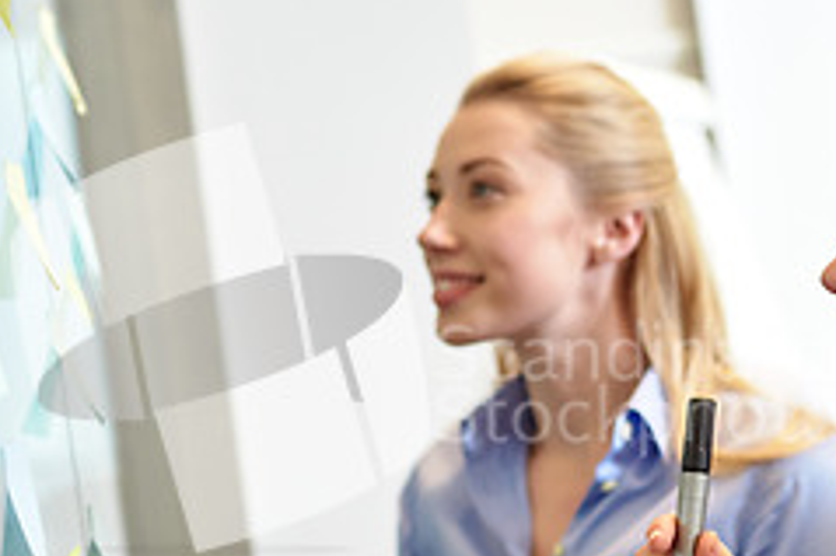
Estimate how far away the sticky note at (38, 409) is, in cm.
103.5
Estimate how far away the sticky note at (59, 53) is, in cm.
129.4
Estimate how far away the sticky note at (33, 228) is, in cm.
104.8
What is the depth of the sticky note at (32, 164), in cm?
108.1
